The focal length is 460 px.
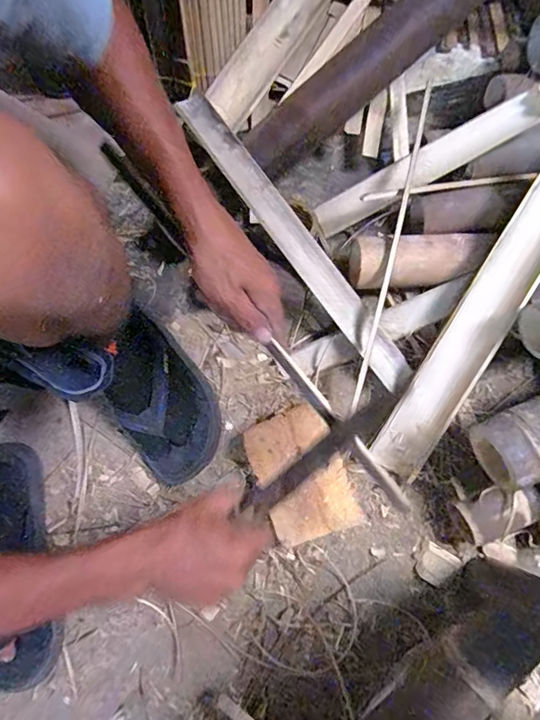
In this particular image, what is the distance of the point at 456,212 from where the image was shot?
0.64 m

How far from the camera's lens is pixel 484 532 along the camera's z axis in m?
0.56

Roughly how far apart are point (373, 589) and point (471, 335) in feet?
1.17

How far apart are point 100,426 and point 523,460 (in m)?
0.53

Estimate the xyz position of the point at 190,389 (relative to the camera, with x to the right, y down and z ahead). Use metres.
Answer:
(-0.109, 0.041, 0.638)

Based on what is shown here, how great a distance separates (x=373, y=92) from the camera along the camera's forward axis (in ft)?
2.12

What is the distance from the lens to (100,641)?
1.936 feet

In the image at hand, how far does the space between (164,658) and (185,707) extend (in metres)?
0.06

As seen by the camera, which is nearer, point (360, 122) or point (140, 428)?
point (140, 428)

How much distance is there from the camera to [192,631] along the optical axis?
1.940ft

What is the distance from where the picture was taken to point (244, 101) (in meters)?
0.69

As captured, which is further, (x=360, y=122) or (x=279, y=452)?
(x=360, y=122)

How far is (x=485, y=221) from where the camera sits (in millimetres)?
636

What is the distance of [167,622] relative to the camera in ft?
1.95

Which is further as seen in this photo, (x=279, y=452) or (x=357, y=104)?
(x=357, y=104)

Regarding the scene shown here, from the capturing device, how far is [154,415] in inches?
24.03

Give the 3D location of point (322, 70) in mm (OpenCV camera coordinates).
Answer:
(73, -403, 643)

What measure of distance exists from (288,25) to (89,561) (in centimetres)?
71.0

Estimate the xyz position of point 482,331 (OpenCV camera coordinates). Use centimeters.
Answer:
(28.5, -3.8, 62.0)

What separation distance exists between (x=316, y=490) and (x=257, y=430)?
10.7 centimetres

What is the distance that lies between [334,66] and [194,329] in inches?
16.24
